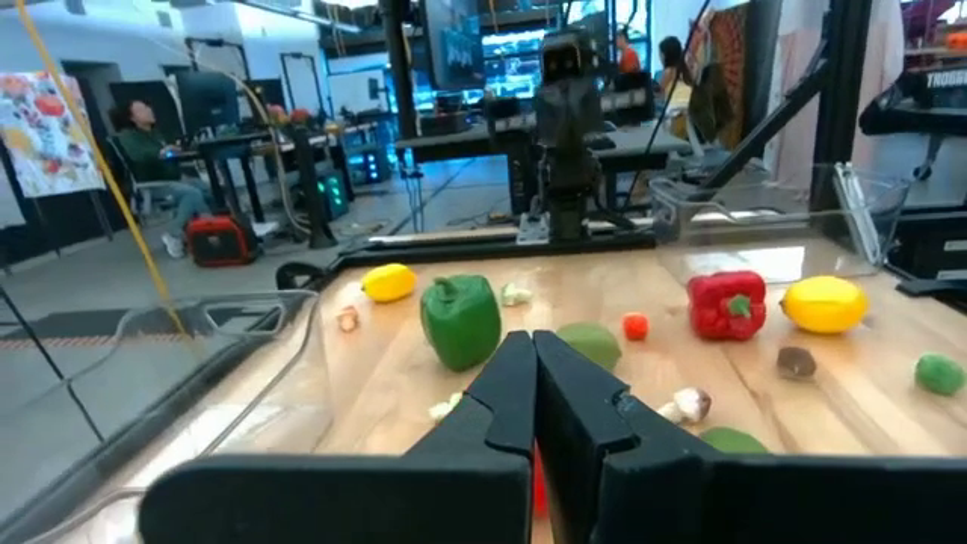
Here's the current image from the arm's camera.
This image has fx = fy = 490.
<question>Counting the red pepper near [727, 293] and the green pepper near [458, 302], how many lie further left in the image than the green pepper near [458, 302]: one or none?</question>
<answer>none</answer>
<question>After a horizontal mirror of the image, is the green pepper near [458, 302] found to the left or right of the red pepper near [727, 293]?</question>
<answer>right</answer>
